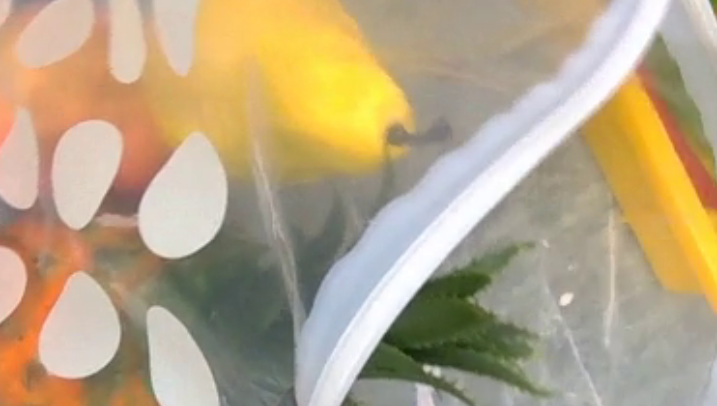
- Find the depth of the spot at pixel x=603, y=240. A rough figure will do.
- 0.41 m
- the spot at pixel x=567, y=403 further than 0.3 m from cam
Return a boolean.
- true
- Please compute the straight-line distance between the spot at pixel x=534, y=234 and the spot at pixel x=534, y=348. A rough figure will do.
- 0.05 m
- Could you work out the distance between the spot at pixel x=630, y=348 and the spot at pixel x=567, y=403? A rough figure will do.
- 0.04 m
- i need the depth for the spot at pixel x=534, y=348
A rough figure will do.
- 0.39 m
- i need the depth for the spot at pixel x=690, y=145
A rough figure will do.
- 0.38 m
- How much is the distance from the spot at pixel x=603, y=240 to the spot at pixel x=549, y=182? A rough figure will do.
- 0.04 m
